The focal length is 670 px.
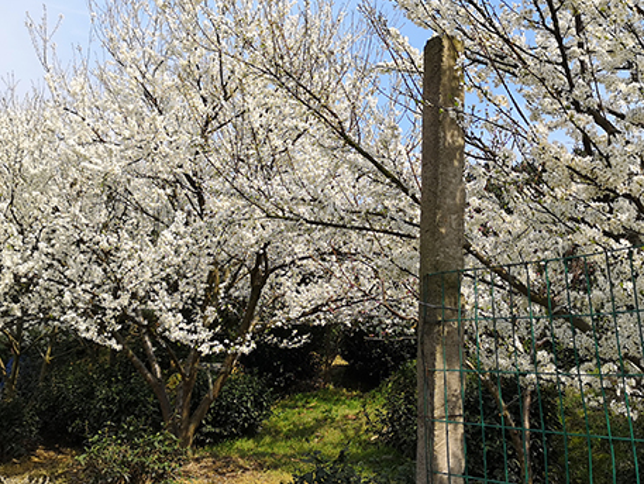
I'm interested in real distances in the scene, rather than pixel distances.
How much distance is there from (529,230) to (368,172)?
0.91 m

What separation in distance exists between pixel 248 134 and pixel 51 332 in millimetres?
4392

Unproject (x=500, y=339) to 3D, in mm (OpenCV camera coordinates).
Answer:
(1094, 591, 4226)

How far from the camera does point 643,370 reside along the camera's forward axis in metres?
3.09

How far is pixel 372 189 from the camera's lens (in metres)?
3.92

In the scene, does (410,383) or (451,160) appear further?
(410,383)

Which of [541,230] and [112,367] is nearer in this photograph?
[541,230]

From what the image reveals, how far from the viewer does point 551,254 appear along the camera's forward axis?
3.93 metres

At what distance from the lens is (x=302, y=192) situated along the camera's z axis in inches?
171

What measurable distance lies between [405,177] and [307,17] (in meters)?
4.03

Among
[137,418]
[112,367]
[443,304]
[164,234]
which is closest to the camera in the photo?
[443,304]

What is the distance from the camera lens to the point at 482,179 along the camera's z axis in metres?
3.54

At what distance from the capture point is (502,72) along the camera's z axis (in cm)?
303

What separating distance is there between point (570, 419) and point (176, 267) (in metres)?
4.61

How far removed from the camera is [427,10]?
3357 mm

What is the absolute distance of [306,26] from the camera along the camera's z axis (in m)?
6.73

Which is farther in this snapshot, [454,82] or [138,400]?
[138,400]

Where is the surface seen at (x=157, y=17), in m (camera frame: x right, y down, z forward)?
(-2.05, -2.78, 8.15)

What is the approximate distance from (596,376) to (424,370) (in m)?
0.66

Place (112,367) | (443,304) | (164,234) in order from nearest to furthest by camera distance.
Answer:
(443,304), (164,234), (112,367)

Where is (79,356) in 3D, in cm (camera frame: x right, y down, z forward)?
(-471, 221, 1302)

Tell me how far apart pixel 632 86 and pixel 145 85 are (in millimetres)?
6465

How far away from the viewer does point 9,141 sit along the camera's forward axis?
8.42 meters
